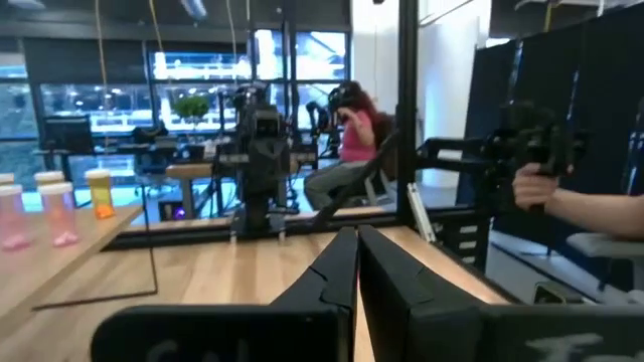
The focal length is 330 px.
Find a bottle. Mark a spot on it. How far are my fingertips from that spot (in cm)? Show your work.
Where the fingertips would meet: at (355, 241), depth ~ 11.0 cm
Bottle: at (14, 235), depth ~ 31.8 cm
Forward = object depth - fingertip depth = 31.8 - 11.0 = 20.8 cm
Right of the fingertips ~ -31.6 cm
Down from the fingertips ~ 3.2 cm
Distance = sqrt(forward**2 + right**2 + down**2) = sqrt(20.8**2 + (-31.6)**2 + 3.2**2) = 38.0 cm
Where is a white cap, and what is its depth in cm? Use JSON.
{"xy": [56, 189], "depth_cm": 31.5}
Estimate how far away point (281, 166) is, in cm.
57.3
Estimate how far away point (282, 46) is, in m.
3.987
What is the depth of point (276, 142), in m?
0.584
